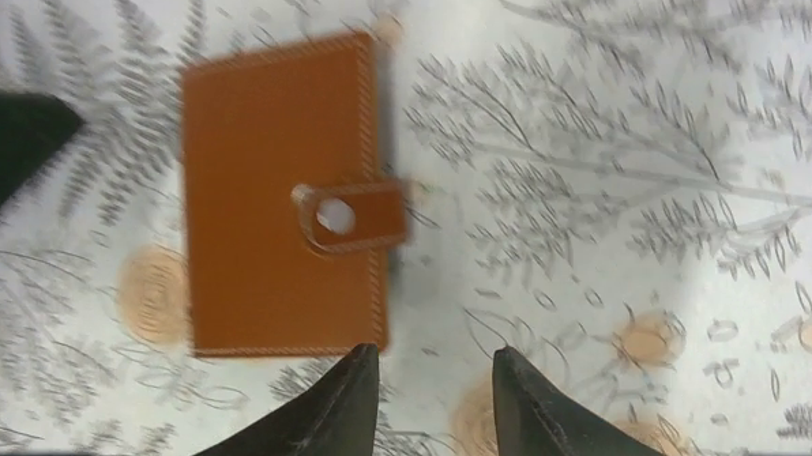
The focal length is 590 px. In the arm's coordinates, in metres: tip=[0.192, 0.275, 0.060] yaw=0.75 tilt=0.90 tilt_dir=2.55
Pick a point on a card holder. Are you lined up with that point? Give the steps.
Card holder: pixel (260, 112)
Going straight down, the gripper lands at: (477, 342)
Gap right in the picture ≈ -0.069 m
Gap up in the picture ≈ 0.078 m
Picture right, in the arm's axes = (cos(yaw), sin(yaw)) = (cos(0.75), sin(0.75)) = (0.732, 0.682)
Picture up, in the arm's axes = (-sin(yaw), cos(yaw)) = (-0.682, 0.732)
Move = gap right × picture right + gap up × picture up = -0.069 × (0.732, 0.682) + 0.078 × (-0.682, 0.732) = (-0.104, 0.010) m
Target = tip + move = (0.192, 0.275) + (-0.104, 0.010) = (0.088, 0.285) m
Distance to move = √((-0.104)² + 0.010²) = 0.104 m
Lined up (within 0.02 m)? 0.104 ≥ 0.02, so no
